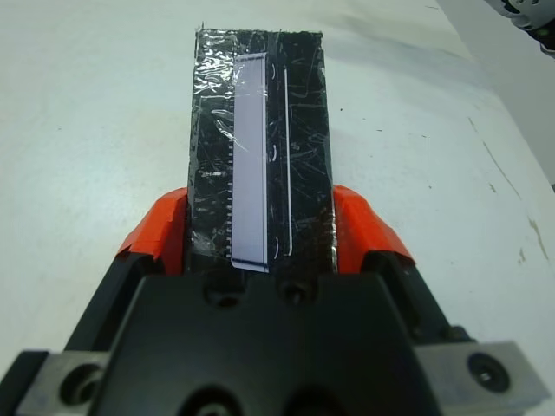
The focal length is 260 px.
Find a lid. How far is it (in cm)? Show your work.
Position in the image: (257, 156)
Edge pixels: (190, 151), (329, 156)
Apparent size = √((329 − 190)² + (156 − 151)²) = 139 px
True size ≈ 6.0 cm
Depth = focal length × true size / apparent size = 260 × 6.0 / 139 = 11.2 cm
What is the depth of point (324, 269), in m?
0.101
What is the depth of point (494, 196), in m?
0.171
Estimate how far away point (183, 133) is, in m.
0.155
